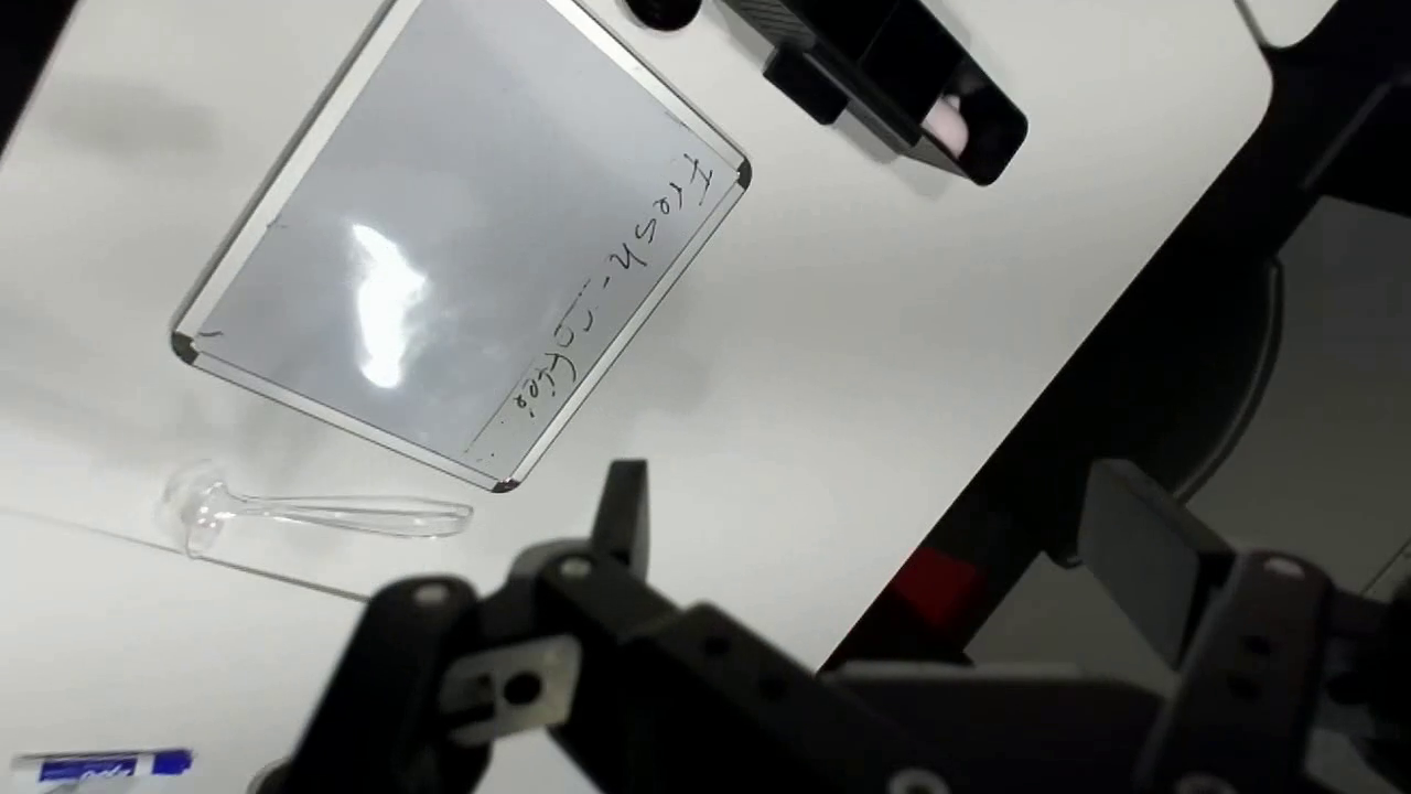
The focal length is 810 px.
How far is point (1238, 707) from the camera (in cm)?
8.1
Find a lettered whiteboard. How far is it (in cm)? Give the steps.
Pixel: (463, 220)
Edges: (304, 129), (624, 348)
Apparent size = √((624 - 304)² + (348 - 129)²) = 388 px
Actual size ≈ 28.2 cm
Distance from the camera = focal length × actual size / apparent size = 810 × 28.2 / 388 = 58.9 cm
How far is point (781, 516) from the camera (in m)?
0.87
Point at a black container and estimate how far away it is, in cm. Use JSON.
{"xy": [878, 97], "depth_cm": 56.7}
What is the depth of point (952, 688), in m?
0.09
